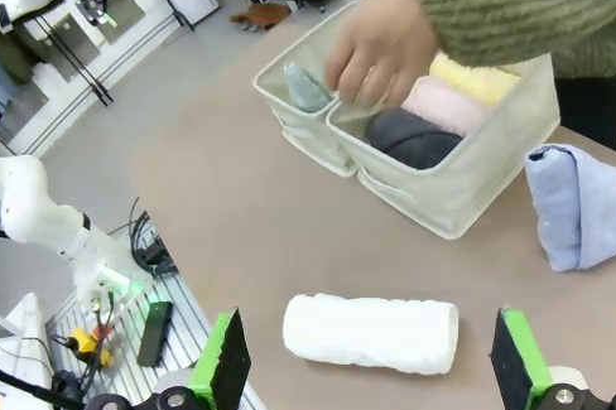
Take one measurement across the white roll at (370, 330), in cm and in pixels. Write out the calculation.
Actual size: about 8.0 cm
Endpoints: (368, 365), (372, 297)
Size in the image = sqrt((372 - 368)^2 + (365 - 297)^2) = 68 px
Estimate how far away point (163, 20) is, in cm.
396.4
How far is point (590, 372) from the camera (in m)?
0.45
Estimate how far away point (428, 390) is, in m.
0.51
